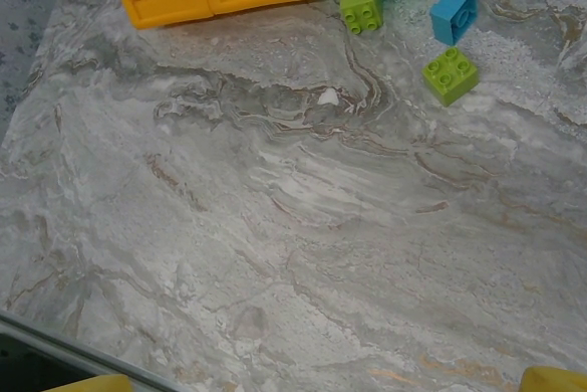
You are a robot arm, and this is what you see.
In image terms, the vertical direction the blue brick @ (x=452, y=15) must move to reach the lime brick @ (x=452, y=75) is down.
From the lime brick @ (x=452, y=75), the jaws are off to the left as seen in the photo.
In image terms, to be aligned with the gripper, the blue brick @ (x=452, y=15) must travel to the left.
